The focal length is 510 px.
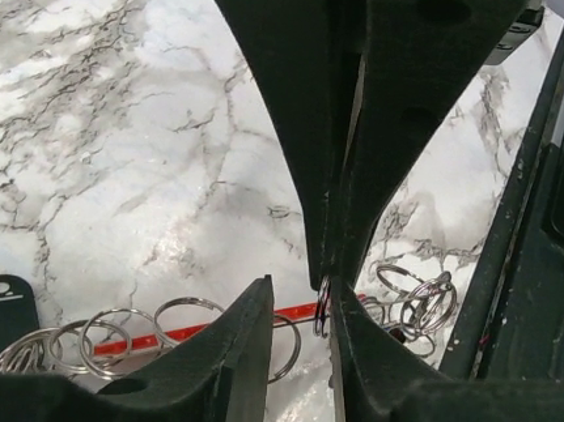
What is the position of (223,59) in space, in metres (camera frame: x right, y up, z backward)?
(-0.037, 0.097, -0.335)

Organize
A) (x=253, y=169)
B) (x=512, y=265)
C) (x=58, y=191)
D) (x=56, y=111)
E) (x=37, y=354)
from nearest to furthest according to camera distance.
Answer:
1. (x=37, y=354)
2. (x=58, y=191)
3. (x=56, y=111)
4. (x=253, y=169)
5. (x=512, y=265)

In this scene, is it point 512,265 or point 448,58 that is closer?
point 448,58

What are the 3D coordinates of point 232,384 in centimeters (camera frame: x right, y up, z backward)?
(-0.8, -2.8, -8.1)

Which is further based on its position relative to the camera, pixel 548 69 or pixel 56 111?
pixel 548 69

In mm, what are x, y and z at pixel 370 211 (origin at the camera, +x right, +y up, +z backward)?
(22, 0, -126)

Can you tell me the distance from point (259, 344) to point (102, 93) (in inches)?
8.56

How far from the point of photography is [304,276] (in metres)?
0.274

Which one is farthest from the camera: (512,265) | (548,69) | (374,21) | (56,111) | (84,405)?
(548,69)

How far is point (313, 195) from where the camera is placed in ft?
0.425

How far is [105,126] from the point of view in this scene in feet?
0.910

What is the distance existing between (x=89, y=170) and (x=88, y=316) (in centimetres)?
7.6

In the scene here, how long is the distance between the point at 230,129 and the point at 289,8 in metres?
0.230

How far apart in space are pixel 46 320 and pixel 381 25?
19.5 cm

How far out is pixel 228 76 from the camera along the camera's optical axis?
328 mm

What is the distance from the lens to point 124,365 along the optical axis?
217 millimetres

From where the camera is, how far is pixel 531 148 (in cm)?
42.3

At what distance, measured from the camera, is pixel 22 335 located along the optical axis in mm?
208

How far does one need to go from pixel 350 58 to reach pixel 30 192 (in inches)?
7.67

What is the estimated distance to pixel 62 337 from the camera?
215 millimetres

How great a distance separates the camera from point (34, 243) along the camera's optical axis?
23.3cm

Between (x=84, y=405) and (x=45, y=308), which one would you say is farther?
(x=45, y=308)

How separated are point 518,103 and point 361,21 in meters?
0.413
